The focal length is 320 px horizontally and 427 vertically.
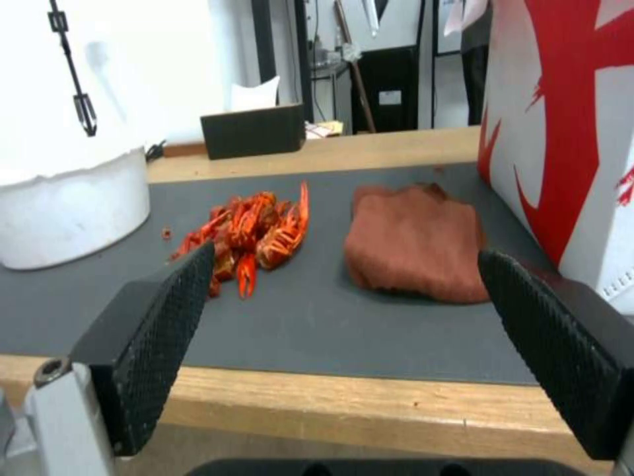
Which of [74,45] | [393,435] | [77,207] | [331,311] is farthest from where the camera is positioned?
[74,45]

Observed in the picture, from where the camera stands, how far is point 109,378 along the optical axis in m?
0.07

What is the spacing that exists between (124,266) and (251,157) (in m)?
0.39

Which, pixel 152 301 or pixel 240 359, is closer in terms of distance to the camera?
pixel 152 301

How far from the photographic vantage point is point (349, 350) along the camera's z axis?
0.25 metres

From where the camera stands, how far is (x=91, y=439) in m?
0.06

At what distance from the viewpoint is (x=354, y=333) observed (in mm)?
268

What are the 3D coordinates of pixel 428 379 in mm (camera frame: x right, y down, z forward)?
(76, 74, 223)

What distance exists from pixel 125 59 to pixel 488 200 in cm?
92.1

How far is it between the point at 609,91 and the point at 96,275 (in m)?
0.54

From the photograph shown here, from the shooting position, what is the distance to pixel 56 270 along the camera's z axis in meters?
0.43

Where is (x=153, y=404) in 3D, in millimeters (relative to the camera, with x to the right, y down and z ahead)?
(-44, 33, 83)

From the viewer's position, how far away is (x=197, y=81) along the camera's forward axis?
2.783 ft

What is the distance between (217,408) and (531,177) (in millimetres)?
329

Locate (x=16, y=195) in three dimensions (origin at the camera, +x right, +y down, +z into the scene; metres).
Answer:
(-0.389, -0.041, 0.405)

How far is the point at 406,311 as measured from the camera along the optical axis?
28.1cm

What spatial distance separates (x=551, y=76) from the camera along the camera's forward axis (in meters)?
0.28

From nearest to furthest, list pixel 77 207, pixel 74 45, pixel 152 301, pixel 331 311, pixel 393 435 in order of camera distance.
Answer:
pixel 152 301 → pixel 393 435 → pixel 331 311 → pixel 77 207 → pixel 74 45

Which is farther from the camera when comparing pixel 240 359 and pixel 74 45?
pixel 74 45

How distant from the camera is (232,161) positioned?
0.74 meters

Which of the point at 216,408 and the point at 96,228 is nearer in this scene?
the point at 216,408

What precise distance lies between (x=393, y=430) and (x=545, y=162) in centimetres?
23.3

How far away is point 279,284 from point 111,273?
23.6 centimetres
